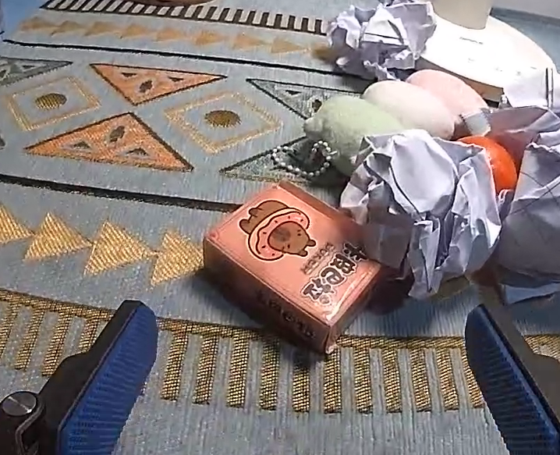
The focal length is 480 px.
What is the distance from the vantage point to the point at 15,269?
0.549 ft

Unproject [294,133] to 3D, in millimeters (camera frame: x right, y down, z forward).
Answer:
(7, -49, 248)

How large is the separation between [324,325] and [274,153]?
10.6 cm

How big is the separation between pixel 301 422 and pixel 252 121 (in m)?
0.16

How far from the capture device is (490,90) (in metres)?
0.29

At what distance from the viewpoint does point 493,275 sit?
0.20 metres

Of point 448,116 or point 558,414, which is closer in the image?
point 558,414

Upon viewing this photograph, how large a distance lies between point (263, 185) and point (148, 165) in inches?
2.16

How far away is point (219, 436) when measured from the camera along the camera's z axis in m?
0.14

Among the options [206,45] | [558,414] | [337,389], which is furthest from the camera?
[206,45]

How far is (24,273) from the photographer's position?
0.17m

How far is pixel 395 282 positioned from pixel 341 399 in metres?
0.06

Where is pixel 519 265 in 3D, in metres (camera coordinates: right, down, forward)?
(0.098, 0.018, 0.180)

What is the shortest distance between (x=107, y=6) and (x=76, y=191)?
210 millimetres

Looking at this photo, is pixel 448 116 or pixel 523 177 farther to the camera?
pixel 448 116

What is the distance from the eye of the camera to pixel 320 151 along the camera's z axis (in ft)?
0.71

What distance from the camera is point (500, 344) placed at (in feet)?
0.31

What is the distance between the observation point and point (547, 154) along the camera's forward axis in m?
0.16

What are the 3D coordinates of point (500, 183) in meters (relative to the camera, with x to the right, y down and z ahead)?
(0.090, -0.017, 0.182)

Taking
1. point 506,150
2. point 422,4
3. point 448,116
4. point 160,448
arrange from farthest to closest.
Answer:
point 422,4 → point 448,116 → point 506,150 → point 160,448

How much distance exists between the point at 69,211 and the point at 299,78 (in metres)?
0.17

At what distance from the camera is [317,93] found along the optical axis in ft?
0.91
